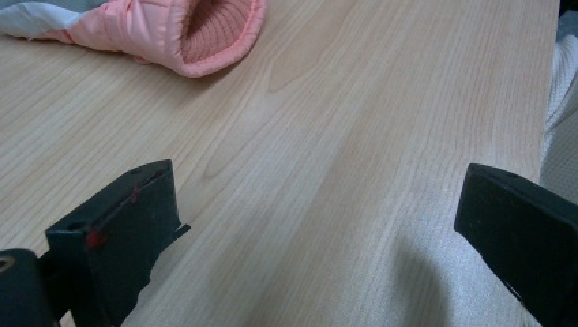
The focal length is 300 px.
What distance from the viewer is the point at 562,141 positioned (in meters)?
0.156

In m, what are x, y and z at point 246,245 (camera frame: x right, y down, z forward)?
(-0.017, 0.032, 0.114)

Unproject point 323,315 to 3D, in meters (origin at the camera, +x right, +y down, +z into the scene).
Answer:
(0.012, 0.051, 0.100)

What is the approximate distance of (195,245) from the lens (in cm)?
11.6

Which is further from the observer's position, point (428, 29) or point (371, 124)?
point (428, 29)

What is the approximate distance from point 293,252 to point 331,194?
29mm

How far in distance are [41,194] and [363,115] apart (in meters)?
0.154

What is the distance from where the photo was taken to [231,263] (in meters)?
0.111

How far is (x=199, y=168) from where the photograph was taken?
5.32 inches

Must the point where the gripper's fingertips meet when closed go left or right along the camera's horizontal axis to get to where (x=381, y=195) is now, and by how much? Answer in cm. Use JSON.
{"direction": "right", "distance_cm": 2.8}

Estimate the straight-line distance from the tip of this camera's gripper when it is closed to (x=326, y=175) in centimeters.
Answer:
1.7

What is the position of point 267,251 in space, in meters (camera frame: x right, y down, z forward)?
(-0.008, 0.033, 0.113)

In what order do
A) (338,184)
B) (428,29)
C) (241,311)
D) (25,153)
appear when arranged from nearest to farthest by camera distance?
1. (241,311)
2. (338,184)
3. (25,153)
4. (428,29)

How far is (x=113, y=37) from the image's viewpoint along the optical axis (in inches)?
6.28

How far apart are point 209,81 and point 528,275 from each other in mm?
159

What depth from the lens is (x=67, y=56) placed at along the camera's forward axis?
189mm

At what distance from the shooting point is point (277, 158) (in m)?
0.135

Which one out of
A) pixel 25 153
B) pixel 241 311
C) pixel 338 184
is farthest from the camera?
pixel 25 153

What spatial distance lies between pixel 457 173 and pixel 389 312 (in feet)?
0.214

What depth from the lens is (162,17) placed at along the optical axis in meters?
0.137

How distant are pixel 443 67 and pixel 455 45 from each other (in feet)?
0.072

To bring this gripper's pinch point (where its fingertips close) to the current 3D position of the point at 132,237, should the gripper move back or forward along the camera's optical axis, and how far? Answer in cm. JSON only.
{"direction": "back", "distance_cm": 4.3}

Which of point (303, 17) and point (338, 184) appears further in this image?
point (303, 17)

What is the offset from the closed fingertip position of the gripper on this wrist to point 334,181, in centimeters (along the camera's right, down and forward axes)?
(1.0, 0.0, 1.3)

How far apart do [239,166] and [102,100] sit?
9.4 cm

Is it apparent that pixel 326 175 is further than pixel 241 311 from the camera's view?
Yes

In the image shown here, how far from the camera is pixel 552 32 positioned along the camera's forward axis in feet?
0.559
